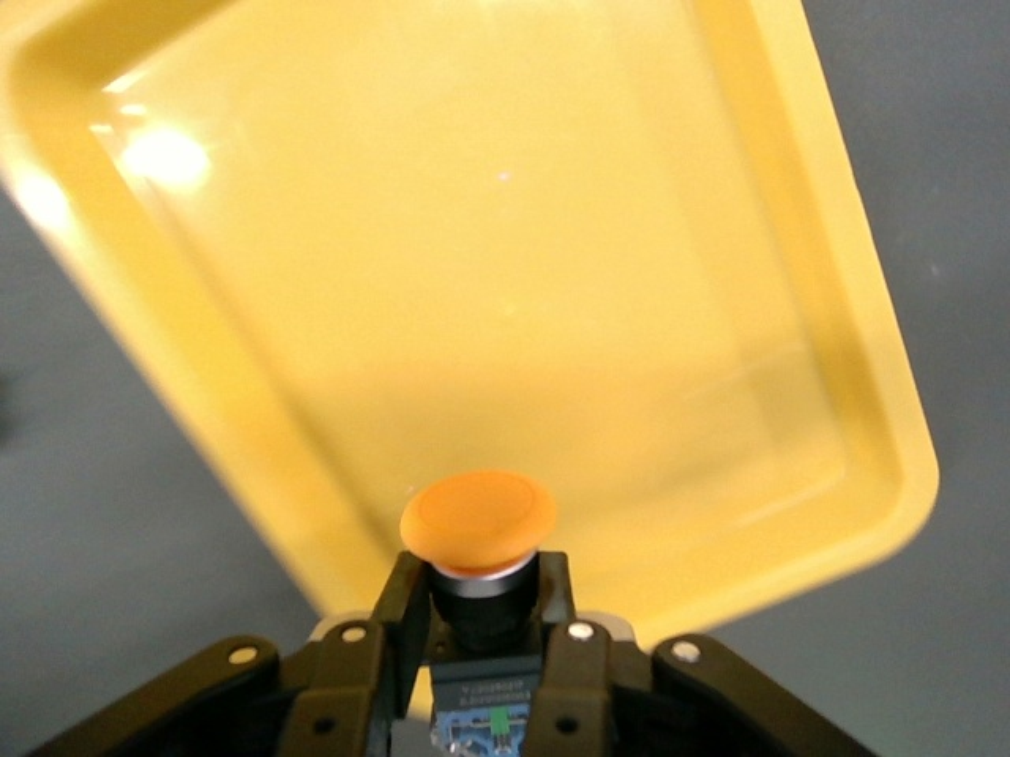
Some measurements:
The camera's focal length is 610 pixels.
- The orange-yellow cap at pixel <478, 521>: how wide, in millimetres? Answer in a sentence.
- To grasp the orange-yellow cap at pixel <478, 521>, the gripper must open about 38 millimetres.
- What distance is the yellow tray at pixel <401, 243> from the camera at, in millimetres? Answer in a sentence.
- From the viewpoint of this photo, the yellow tray at pixel <401, 243> is 248 millimetres away.
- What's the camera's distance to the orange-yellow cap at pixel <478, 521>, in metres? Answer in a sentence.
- Relative to the camera, the orange-yellow cap at pixel <478, 521> sits at a depth of 0.152 metres.
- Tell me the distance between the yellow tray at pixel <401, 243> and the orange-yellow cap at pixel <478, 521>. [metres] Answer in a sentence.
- The 3D distance between the yellow tray at pixel <401, 243> and the orange-yellow cap at pixel <478, 521> comes to 0.137 metres.
